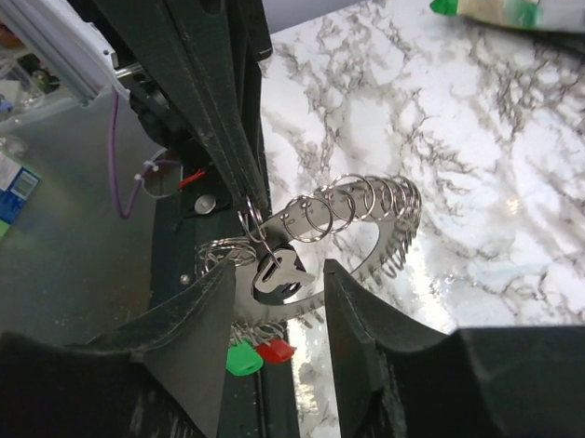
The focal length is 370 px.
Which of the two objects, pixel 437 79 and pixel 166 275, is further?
pixel 437 79

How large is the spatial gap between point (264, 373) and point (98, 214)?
34.9cm

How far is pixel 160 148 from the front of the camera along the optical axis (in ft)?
1.862

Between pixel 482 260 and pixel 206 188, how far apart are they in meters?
0.336

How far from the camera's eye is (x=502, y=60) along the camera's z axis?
1.520 ft

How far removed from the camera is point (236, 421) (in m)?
0.337

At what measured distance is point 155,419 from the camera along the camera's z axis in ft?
0.199

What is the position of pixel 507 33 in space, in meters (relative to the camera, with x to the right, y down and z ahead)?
(0.288, -0.250, 0.485)

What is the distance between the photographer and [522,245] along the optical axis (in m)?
0.343

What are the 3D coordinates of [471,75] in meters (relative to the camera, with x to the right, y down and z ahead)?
(0.230, -0.184, 0.465)

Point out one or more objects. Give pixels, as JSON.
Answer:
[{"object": "green key", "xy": [242, 359]}, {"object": "keyring", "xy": [368, 206]}, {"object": "red key", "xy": [276, 349]}]

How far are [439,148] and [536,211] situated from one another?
123mm

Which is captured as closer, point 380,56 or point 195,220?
point 195,220

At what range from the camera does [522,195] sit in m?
0.367

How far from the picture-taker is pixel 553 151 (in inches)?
15.01

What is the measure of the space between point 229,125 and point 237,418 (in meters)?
0.299

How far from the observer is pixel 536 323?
30.7 centimetres

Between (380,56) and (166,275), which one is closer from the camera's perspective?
(166,275)
